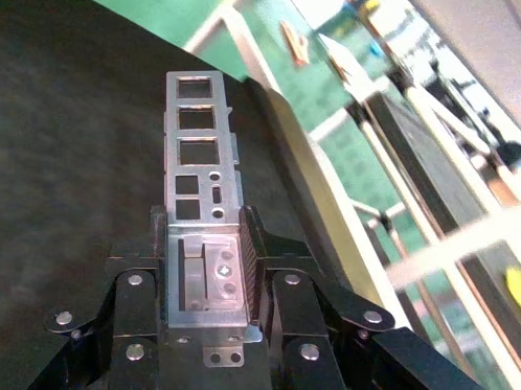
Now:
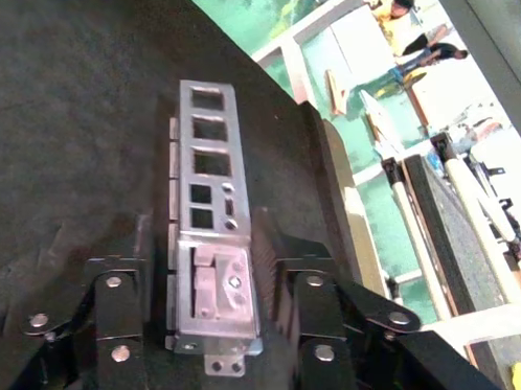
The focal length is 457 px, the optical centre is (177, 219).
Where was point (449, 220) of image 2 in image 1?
[420, 148]
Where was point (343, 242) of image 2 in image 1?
[305, 204]
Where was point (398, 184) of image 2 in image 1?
[365, 124]
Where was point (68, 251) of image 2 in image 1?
[37, 283]
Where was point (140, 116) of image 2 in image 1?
[81, 141]
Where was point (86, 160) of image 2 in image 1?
[37, 197]
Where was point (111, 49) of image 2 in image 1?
[40, 86]
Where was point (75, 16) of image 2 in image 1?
[0, 64]
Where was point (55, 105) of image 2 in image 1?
out of view
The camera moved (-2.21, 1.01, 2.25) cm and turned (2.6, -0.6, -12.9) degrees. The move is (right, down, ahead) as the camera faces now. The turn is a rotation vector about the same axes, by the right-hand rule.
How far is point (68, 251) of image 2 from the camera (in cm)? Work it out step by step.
In image 1: (37, 283)
Lens distortion: small
Corrected for the turn = (37, 283) rotated by (-2.6, 0.6, 12.9) degrees = (28, 271)
Shift in x = 28 - 68 = -40 px
Pixels from centre = 28 - 177 = -149 px
Depth = (focal length · move right - pixels from centre · move ahead) / shift = (457 · (-2.21) - (-149) · 2.25) / (-40) = (-1009.97 - (-335.25)) / (-40) = -674.72 / (-40) = 16.9 cm
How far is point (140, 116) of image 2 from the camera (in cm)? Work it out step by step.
In image 1: (81, 141)
Lens distortion: small
Corrected for the turn = (81, 141) rotated by (-2.6, 0.6, 12.9) degrees = (104, 143)
Shift in x = 104 - 140 = -36 px
Pixels from centre = 104 - 177 = -73 px
Depth = (focal length · move right - pixels from centre · move ahead) / shift = (457 · (-2.21) - (-73) · 2.25) / (-36) = (-1009.97 - (-164.25)) / (-36) = -845.72 / (-36) = 23.5 cm
